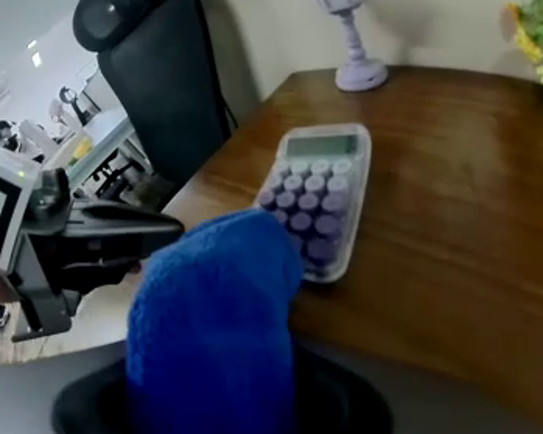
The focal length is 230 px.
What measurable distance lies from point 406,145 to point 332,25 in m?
0.25

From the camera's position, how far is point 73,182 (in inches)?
28.82

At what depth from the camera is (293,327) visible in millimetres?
166

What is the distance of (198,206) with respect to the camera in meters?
0.29

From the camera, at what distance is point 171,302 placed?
0.06 m

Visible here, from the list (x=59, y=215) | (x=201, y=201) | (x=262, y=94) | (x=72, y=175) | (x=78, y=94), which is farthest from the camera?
(x=78, y=94)

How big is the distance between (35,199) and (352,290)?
245mm

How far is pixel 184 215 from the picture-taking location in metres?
0.29

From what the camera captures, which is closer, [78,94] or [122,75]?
[122,75]

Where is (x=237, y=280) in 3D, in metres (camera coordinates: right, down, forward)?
(-0.011, 0.021, 0.075)

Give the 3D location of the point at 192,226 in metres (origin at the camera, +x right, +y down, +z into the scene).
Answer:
(-0.094, 0.012, 0.268)

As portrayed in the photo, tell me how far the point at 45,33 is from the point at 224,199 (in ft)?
14.20

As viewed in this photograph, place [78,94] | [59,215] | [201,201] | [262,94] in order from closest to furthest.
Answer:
[59,215], [201,201], [262,94], [78,94]

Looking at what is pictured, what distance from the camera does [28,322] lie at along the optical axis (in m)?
0.12

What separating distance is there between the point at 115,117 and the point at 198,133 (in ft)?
2.56

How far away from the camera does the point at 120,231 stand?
15.4 centimetres

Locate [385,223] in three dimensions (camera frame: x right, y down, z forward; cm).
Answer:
(9.2, 0.5, 18.7)

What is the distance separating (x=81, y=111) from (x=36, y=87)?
2.28 m

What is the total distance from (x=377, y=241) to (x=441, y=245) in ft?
0.16

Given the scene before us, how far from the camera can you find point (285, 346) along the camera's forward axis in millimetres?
75

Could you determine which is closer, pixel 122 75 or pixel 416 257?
pixel 416 257

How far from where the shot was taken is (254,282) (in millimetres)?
79

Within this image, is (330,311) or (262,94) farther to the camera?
(262,94)
